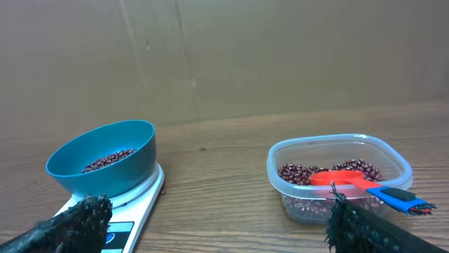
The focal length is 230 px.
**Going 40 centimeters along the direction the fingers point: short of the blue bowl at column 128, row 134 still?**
No

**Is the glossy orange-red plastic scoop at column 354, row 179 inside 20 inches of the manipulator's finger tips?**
Yes

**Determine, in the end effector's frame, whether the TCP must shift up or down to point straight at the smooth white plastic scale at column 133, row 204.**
down

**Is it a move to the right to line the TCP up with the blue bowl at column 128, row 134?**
No

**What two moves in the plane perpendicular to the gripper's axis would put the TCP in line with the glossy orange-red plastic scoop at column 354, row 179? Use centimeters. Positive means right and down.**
14.6, 8.8

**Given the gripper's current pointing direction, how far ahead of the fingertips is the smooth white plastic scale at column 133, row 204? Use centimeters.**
19.1

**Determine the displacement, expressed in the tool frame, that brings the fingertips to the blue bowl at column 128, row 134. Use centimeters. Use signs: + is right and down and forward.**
-18.7, 13.1, 32.6

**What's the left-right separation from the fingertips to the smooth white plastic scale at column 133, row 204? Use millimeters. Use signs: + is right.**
-137

